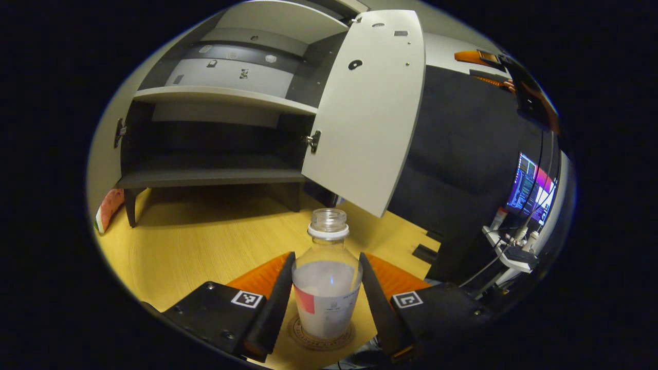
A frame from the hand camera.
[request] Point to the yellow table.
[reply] column 195, row 246
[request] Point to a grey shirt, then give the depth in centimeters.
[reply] can't see any grey shirt
